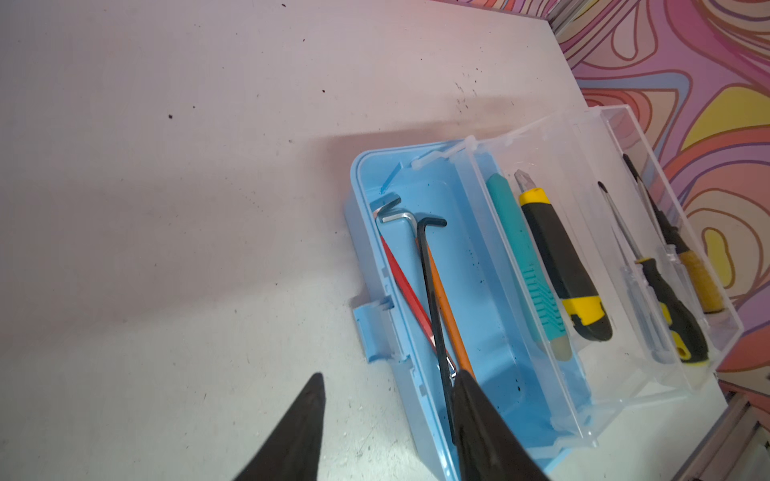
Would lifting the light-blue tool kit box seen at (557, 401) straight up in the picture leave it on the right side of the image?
Yes

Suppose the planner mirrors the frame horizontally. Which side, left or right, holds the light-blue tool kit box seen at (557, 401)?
Left

